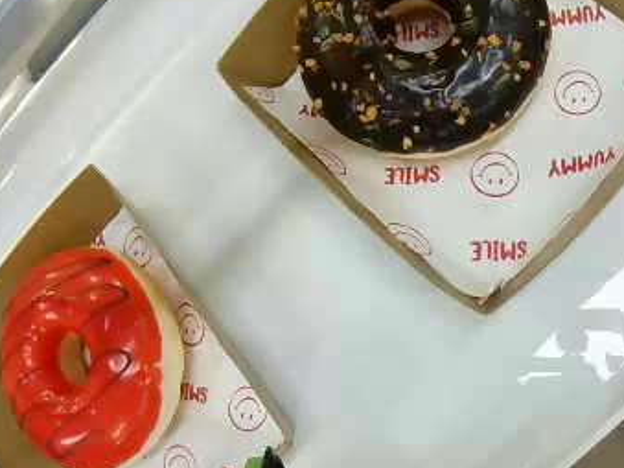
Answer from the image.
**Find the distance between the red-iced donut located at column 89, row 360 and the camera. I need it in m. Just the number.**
0.258

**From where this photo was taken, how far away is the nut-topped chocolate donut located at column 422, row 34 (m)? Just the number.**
0.232

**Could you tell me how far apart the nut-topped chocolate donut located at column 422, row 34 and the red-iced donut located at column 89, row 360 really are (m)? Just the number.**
0.181

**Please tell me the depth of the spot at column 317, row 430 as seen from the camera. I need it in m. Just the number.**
0.251

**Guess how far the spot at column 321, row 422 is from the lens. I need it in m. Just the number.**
0.250

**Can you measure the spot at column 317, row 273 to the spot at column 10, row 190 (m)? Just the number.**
0.170

